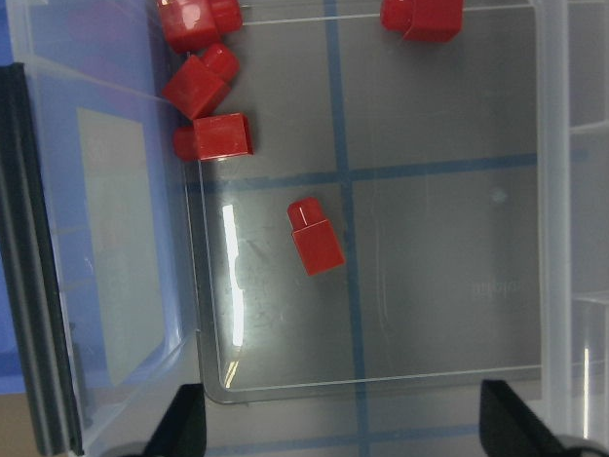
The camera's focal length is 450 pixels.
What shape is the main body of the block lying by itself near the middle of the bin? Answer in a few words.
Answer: Rectangular, like a small box
For the spot at <45, 302> and the spot at <270, 250>, whose distance to the camera is larger?
Answer: spot at <270, 250>
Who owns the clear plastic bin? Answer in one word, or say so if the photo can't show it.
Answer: Unknown
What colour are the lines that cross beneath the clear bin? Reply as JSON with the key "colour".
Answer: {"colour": "blue"}
